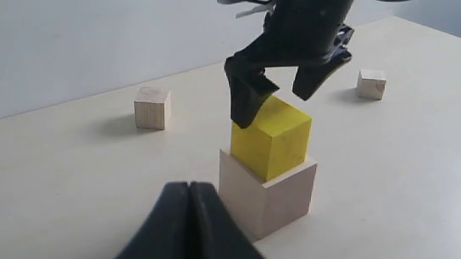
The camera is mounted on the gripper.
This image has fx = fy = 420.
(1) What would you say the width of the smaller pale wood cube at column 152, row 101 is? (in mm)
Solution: Approximately 58 millimetres.
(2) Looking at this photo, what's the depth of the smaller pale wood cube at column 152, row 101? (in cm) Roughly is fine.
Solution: Approximately 65 centimetres.
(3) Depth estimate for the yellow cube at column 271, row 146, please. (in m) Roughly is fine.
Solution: Approximately 0.42 metres.
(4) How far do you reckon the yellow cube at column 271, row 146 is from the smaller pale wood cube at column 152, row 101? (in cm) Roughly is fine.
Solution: Approximately 27 centimetres.
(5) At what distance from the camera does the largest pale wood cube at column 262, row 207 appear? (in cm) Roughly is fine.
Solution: Approximately 45 centimetres.
